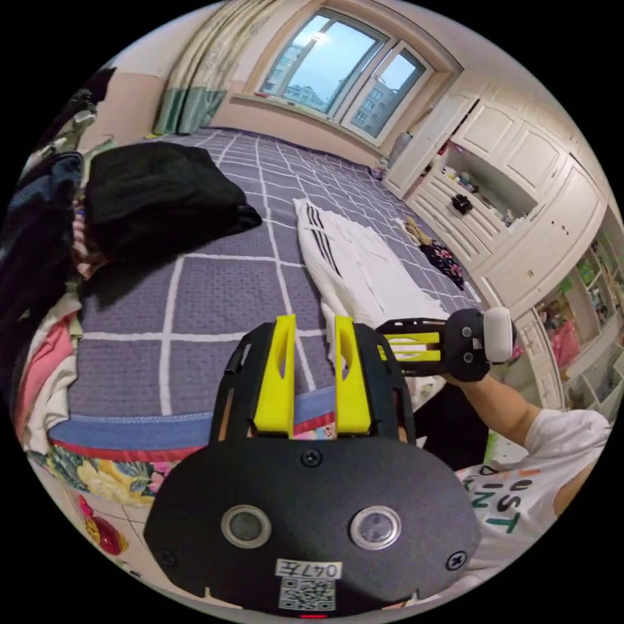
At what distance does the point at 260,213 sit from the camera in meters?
0.37

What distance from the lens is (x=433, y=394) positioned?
35.6 cm

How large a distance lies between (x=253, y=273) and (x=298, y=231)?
181 millimetres

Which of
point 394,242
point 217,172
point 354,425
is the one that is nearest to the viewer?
point 354,425

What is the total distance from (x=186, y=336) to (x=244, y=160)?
801 mm

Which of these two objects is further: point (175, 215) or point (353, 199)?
point (353, 199)

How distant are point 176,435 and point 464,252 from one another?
1561 mm

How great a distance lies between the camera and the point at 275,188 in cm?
49.5

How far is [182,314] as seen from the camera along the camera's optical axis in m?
0.19

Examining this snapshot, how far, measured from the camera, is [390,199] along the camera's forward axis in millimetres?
1285

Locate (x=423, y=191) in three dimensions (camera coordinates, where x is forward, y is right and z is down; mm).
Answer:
(1157, 914, -1049)

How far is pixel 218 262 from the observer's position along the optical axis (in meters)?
0.26

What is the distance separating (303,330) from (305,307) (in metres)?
0.04

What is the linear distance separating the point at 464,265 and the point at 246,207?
1369mm

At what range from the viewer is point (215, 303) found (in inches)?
8.59

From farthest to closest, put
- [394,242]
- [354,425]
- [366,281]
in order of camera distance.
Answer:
[394,242] → [366,281] → [354,425]

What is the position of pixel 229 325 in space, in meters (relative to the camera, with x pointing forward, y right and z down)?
(0.210, -0.103, 0.011)

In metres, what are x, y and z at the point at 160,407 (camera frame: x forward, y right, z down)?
(0.126, -0.148, 0.086)

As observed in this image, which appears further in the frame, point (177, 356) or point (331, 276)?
point (331, 276)

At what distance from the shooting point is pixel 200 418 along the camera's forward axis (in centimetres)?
14.1

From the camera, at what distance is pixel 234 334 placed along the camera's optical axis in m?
0.21

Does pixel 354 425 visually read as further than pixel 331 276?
No

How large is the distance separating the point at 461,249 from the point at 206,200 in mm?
1464
